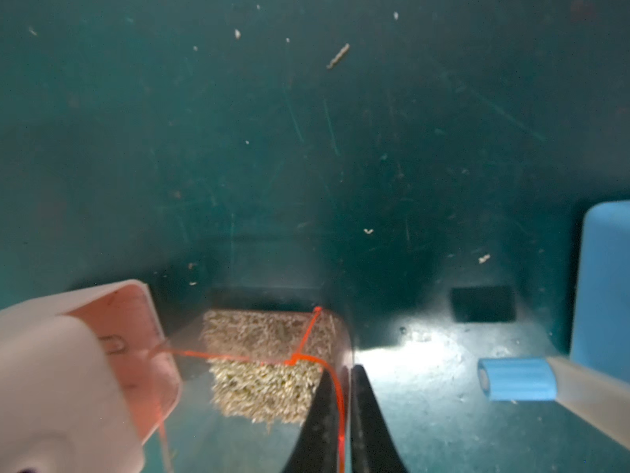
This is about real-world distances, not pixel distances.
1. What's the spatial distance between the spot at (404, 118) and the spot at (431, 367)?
9 centimeters
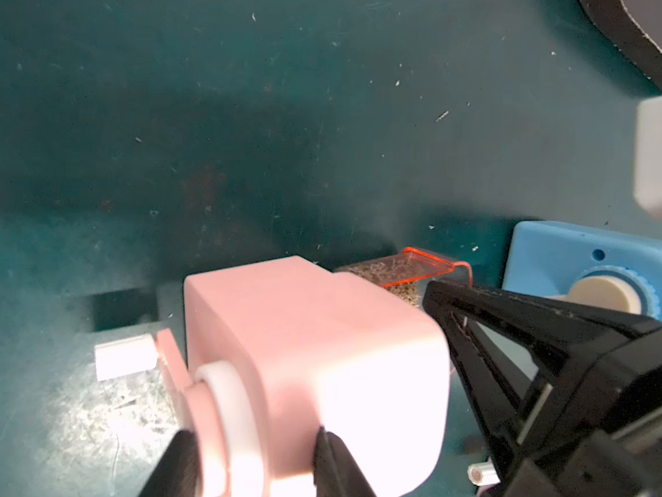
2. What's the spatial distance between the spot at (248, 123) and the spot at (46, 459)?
14 centimeters
